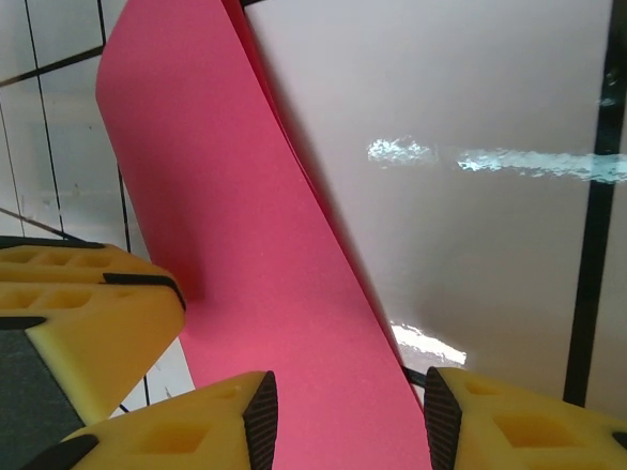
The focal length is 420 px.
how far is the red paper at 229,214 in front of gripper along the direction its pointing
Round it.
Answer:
About 0.06 m, forward only.
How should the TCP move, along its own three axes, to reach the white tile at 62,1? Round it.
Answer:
To get to the white tile at 62,1: 0.14 m left, 0.08 m up and 0.17 m forward.
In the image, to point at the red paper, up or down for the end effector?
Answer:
In the picture, up.
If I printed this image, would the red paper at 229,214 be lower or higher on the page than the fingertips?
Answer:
The red paper at 229,214 is higher in the image.
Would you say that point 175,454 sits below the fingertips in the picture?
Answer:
Yes.
